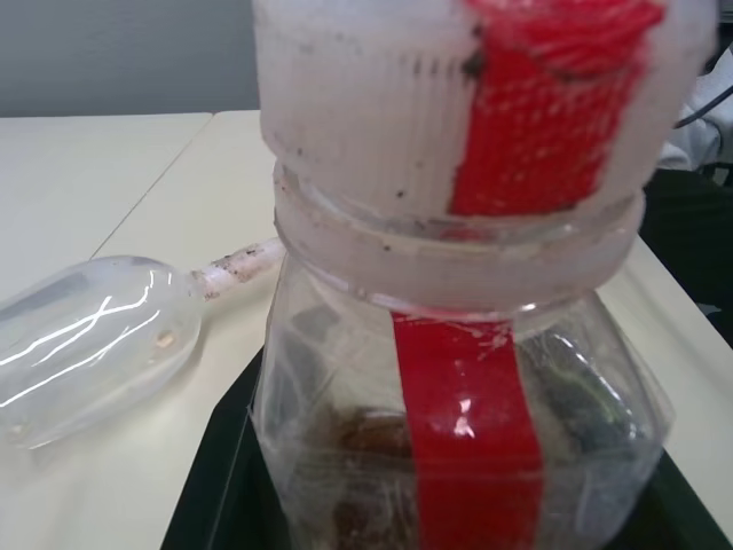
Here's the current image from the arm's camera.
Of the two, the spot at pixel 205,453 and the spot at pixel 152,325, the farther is the spot at pixel 152,325.
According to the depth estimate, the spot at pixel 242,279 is 9 inches from the camera.
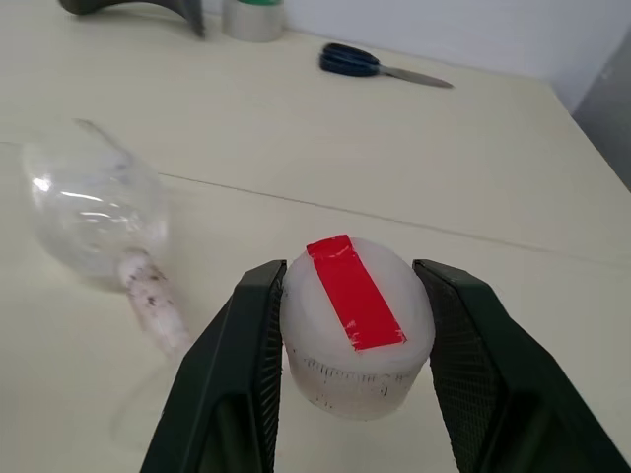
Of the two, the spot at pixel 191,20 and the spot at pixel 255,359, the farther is the spot at pixel 191,20.
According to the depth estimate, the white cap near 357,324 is 3 inches from the camera.
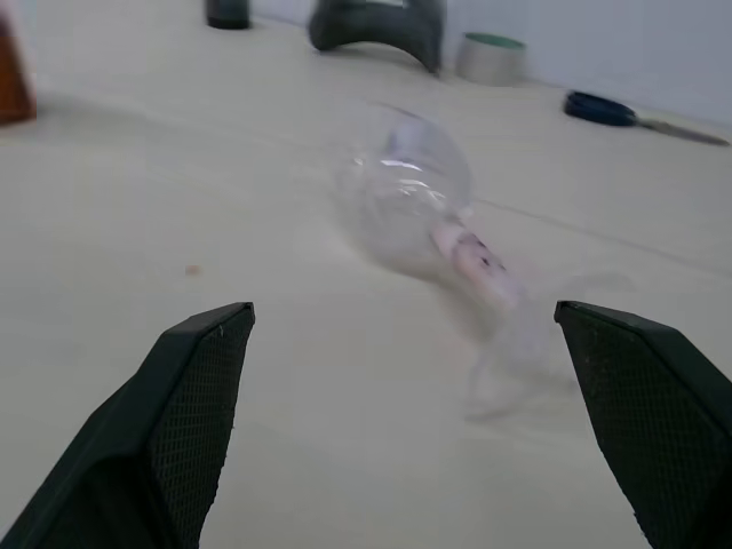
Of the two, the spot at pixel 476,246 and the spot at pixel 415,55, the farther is the spot at pixel 415,55.
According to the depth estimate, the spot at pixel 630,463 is 3 inches from the camera.
